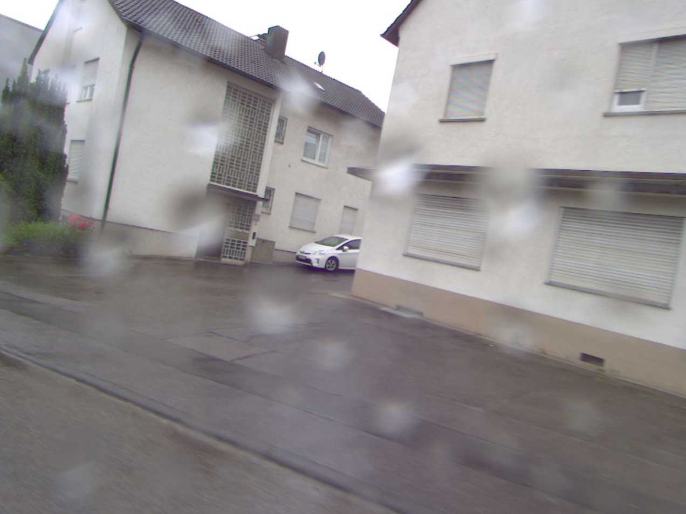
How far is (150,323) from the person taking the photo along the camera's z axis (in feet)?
26.6

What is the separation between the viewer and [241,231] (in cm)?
2012

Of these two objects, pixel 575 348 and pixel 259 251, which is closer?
pixel 575 348

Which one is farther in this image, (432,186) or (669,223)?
(432,186)

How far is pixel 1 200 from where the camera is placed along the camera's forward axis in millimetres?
14465

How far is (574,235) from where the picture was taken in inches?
397

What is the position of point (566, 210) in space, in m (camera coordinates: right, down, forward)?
(4.34, -0.87, 10.25)

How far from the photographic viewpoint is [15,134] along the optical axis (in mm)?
15821

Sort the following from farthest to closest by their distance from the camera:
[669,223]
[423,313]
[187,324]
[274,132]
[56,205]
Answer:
[274,132] > [56,205] > [423,313] > [669,223] > [187,324]

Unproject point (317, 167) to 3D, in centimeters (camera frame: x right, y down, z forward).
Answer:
(-110, -373, 2307)

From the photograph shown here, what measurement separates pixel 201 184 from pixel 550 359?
13365 millimetres

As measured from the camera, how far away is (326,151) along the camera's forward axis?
2352 cm

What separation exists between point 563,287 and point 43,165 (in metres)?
15.6

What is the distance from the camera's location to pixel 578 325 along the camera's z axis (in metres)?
9.77

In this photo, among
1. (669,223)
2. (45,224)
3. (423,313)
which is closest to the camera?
(669,223)

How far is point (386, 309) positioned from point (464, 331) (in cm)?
208

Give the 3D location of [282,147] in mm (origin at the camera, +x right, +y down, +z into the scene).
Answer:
(-2445, -4275, 21742)

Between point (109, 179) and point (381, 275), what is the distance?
9239 millimetres

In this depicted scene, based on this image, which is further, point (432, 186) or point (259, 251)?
point (259, 251)

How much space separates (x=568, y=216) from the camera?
10182 millimetres

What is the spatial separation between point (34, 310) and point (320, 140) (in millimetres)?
16457

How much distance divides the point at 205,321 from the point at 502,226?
249 inches

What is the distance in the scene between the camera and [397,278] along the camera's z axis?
13.1 metres
